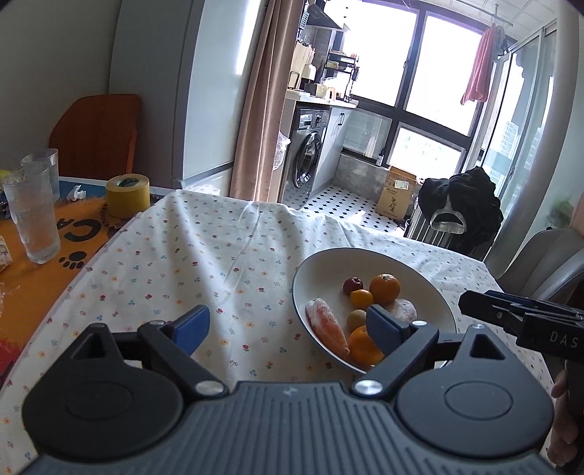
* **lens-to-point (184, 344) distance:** 108 millimetres.
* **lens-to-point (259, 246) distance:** 399 millimetres.
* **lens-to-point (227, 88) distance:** 912 millimetres.
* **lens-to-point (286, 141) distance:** 1445 millimetres.
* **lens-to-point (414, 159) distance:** 2520 millimetres.
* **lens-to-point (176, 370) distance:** 64 millimetres.
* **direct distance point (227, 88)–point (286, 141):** 578 millimetres.
